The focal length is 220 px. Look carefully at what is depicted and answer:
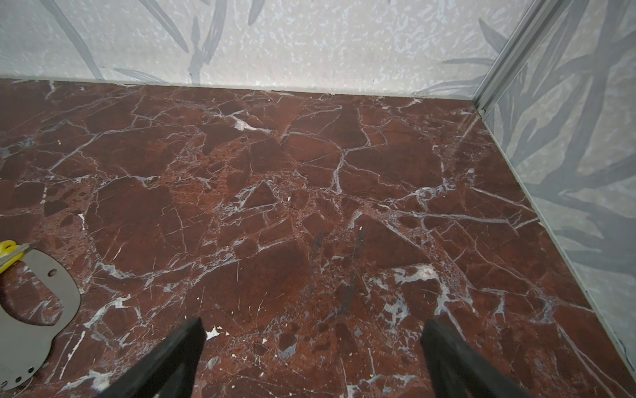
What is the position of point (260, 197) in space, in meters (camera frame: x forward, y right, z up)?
(0.308, -0.068, 0.004)

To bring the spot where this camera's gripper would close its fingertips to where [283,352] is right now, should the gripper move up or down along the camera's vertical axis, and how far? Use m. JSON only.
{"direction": "down", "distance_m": 0.085}

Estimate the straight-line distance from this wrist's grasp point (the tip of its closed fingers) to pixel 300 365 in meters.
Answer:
0.15

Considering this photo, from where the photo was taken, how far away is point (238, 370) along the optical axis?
20.6 cm

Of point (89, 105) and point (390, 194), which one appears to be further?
point (89, 105)

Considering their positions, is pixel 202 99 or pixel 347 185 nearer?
pixel 347 185

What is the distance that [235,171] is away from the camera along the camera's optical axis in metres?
0.33

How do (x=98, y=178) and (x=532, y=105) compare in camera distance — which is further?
(x=532, y=105)

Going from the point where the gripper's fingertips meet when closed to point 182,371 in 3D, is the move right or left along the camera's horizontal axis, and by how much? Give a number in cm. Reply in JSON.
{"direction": "left", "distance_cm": 4.5}

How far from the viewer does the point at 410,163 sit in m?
0.35

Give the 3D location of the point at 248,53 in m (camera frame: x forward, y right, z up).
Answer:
(0.434, -0.119, 0.267)

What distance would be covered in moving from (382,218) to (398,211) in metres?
0.03

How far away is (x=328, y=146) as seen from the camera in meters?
0.36

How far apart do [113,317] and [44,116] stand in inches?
15.26

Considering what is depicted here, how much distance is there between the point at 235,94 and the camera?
431 millimetres

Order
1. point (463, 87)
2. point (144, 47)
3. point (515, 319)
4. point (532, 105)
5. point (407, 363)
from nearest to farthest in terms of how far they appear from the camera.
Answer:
point (407, 363) → point (515, 319) → point (532, 105) → point (144, 47) → point (463, 87)

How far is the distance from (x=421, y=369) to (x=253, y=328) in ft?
0.54

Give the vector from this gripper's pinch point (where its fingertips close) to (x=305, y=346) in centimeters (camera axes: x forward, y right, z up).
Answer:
(12.3, -0.3, -8.2)

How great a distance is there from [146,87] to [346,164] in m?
0.41

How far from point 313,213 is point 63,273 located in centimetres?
28.8

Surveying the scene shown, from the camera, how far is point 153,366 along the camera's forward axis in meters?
0.07

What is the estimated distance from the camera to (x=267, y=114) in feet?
1.32

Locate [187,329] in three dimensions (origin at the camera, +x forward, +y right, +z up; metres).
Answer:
(0.084, -0.045, -0.045)

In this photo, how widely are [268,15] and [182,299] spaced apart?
1.416ft

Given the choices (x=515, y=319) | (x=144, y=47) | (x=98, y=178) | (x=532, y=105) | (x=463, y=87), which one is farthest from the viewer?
(x=463, y=87)

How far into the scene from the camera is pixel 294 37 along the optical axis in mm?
412

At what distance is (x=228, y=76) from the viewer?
0.47 meters
